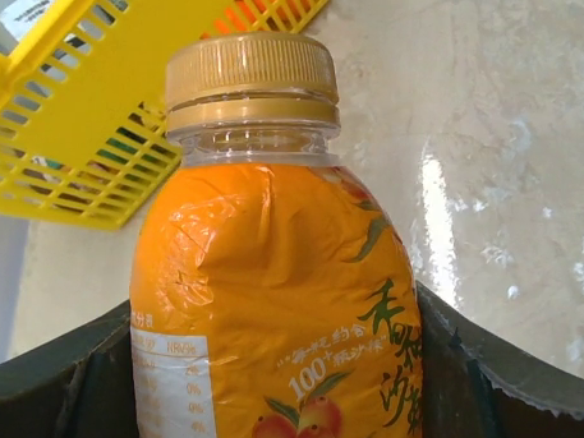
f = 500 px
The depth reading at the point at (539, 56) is 432 mm.
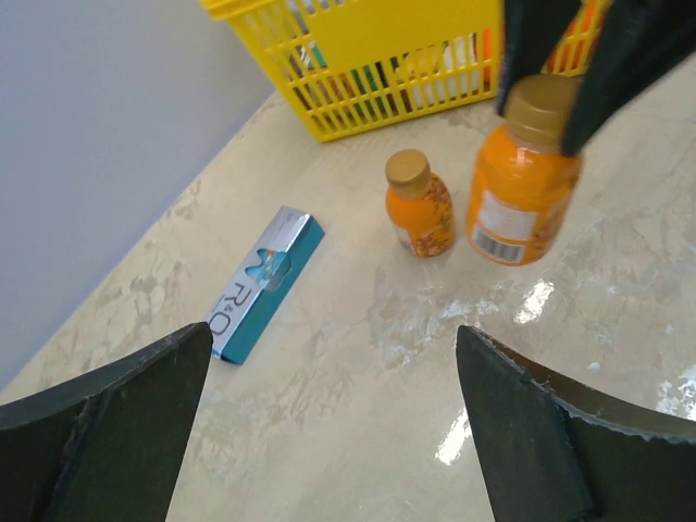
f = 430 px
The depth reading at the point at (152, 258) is 603 mm.
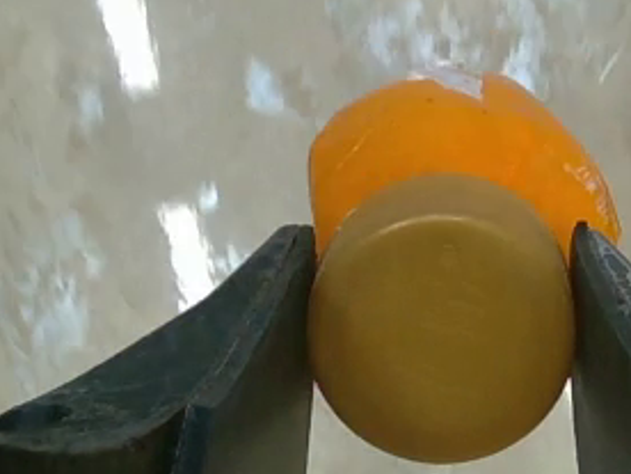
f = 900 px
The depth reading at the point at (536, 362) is 131 mm.
